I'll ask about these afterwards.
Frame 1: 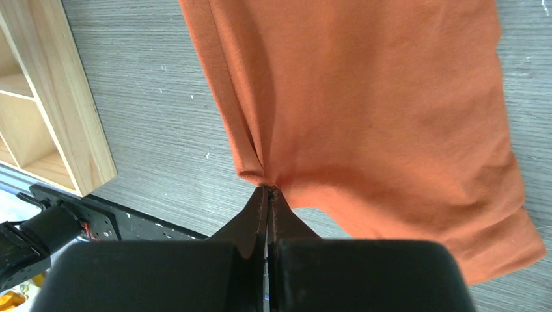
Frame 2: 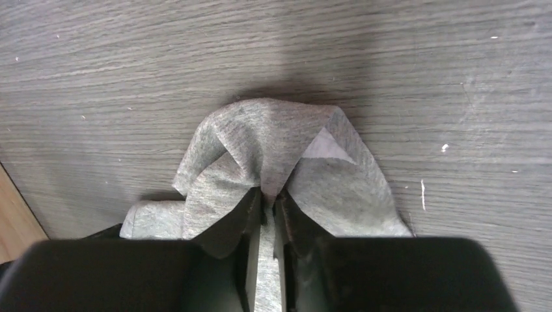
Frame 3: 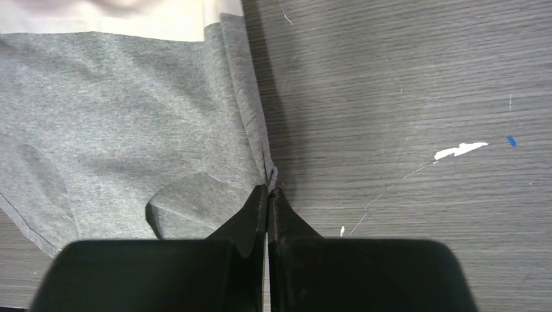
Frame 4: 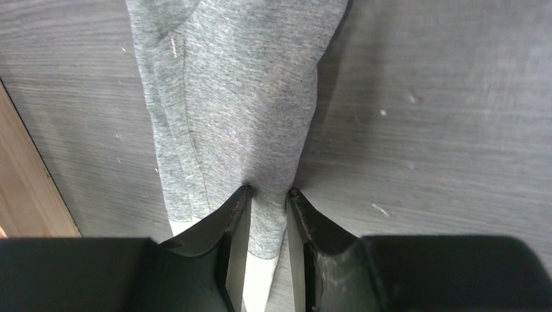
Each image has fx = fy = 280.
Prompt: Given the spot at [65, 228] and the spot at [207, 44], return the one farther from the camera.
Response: spot at [65, 228]

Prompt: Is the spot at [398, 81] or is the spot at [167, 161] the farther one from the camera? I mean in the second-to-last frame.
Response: spot at [167, 161]

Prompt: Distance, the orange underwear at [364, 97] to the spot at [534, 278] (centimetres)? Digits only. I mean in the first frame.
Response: 17.4

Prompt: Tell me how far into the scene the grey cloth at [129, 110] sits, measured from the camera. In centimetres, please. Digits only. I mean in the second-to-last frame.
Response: 20.6

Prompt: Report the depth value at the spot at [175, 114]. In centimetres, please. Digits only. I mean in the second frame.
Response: 15.5

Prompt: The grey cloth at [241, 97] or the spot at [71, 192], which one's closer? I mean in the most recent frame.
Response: grey cloth at [241, 97]

